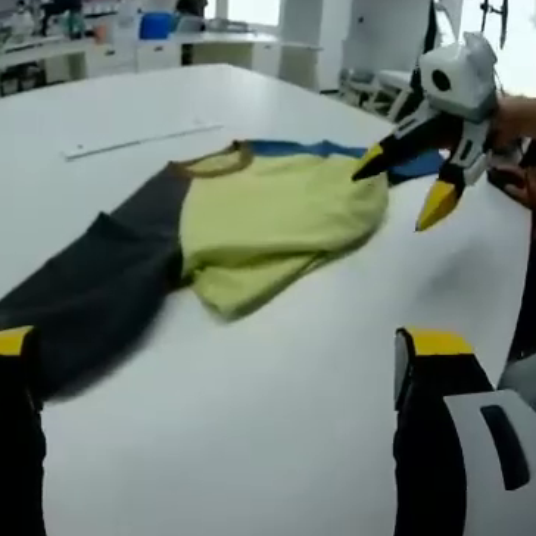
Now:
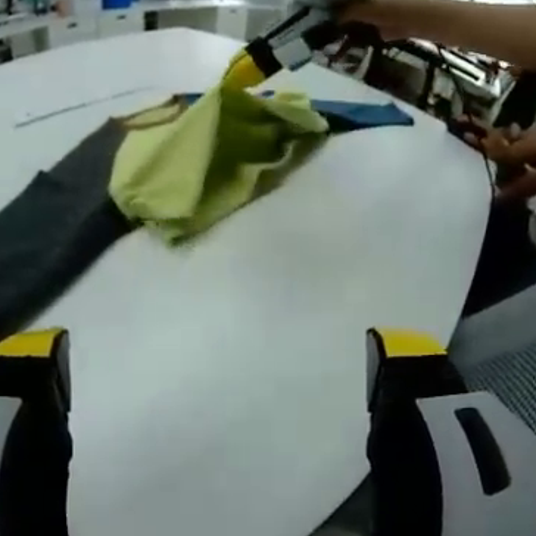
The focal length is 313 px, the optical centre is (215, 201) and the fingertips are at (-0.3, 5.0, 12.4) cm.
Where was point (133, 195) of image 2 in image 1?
[203, 249]
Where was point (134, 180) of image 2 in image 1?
[204, 233]
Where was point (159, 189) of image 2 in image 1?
[231, 244]
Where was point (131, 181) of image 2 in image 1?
[201, 235]
